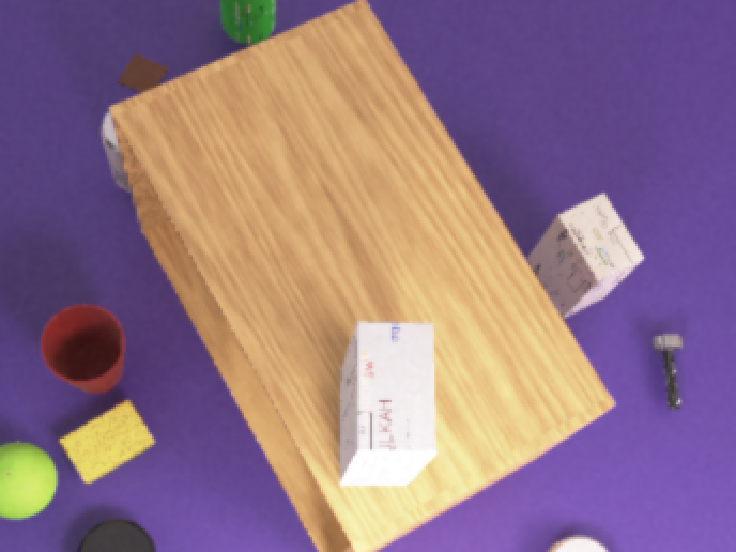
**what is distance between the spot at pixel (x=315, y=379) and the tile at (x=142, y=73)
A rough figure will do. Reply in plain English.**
I'd say 61 cm.

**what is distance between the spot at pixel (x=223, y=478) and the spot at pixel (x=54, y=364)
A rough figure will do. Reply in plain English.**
I'd say 23 cm.

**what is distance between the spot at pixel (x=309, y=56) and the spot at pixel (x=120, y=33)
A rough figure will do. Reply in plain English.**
I'd say 44 cm.

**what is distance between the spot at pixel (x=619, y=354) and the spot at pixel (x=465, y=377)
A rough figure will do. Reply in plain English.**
I'd say 43 cm.

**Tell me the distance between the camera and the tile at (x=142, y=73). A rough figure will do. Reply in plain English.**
That's 142 cm.

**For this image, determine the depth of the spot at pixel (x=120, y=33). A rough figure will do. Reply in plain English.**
About 144 cm.

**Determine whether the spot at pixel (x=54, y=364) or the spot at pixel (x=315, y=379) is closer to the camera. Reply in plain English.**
The spot at pixel (x=315, y=379), by the look of it.

